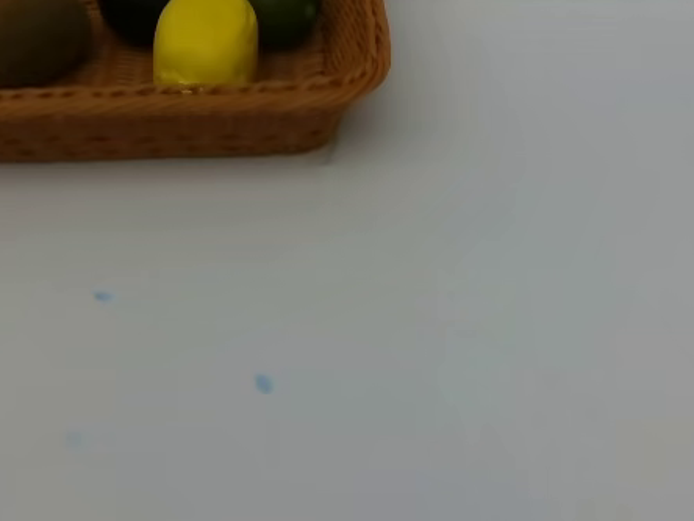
### depth check: point column 366, row 387 beyond point column 405, row 91? Answer in JSON.
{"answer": false}

### Compute the depth of point column 491, row 179 in camera coordinates. Use mm. Roughly is fine. Answer in JSON.
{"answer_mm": 536}

### depth from camera for point column 318, row 321
Use mm. Roughly is fine. Answer in JSON.
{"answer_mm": 464}

### How far off is point column 330, row 421 from whoever took this picture in mm? Roughly is fine. Answer in JSON.
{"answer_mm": 424}

### How far away from the viewer does point column 657, row 310 sit in mm? Roughly is fine. Answer in JSON.
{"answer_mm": 472}

### Camera-to-point column 247, row 380 range in mm? Roughly is fine. Answer in JSON.
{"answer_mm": 438}

